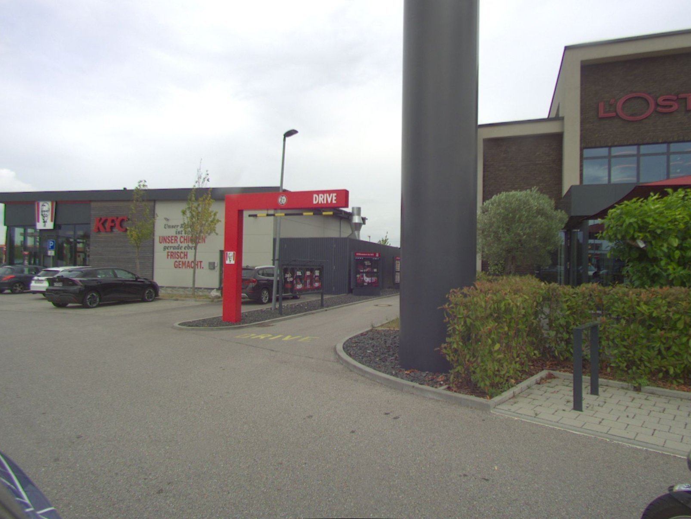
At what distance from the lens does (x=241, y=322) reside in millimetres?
11016

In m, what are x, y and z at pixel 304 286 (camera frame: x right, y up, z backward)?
(-1.38, -0.88, -14.72)

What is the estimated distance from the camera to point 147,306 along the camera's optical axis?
16915 millimetres

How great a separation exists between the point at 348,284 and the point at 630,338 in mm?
17995

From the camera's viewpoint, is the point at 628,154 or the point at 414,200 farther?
the point at 628,154

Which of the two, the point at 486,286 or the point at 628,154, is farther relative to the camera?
the point at 628,154

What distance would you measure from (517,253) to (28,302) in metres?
20.2

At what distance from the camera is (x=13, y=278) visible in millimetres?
23075

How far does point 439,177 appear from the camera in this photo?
632 centimetres

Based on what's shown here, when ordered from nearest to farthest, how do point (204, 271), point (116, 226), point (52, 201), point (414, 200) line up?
point (414, 200)
point (204, 271)
point (116, 226)
point (52, 201)

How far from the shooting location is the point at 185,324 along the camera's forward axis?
10.9m

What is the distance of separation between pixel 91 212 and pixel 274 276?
2082 cm

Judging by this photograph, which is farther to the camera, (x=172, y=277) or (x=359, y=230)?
(x=359, y=230)

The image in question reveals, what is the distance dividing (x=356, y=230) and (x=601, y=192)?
21.8 meters

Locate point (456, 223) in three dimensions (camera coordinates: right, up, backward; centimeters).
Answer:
(163, 51, -628)

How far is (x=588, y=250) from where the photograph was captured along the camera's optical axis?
1244 cm

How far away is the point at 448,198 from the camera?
248 inches

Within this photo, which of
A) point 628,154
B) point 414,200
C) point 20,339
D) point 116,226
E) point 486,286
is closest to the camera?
point 486,286

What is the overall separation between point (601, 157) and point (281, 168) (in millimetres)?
12059

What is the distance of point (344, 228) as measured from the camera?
1369 inches

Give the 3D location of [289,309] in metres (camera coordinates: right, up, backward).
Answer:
(-1.92, -1.68, -14.90)

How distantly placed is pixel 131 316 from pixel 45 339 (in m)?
4.41

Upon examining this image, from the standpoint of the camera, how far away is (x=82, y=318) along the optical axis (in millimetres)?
13345
